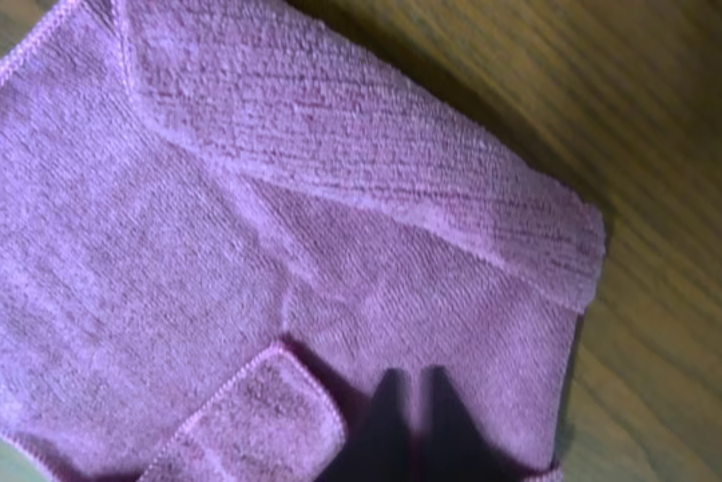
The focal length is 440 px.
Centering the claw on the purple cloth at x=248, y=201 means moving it 0.06 meters left and 0.01 meters up.
